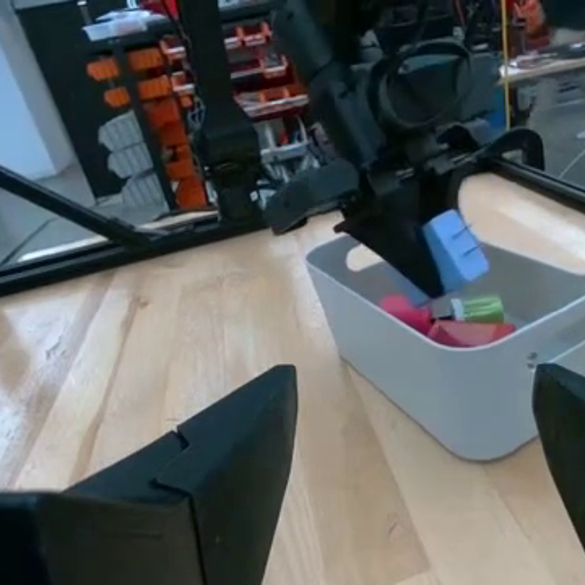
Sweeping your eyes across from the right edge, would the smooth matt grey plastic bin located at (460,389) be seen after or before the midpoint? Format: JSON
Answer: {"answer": "before"}
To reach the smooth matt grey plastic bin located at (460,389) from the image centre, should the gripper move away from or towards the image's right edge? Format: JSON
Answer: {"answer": "towards"}
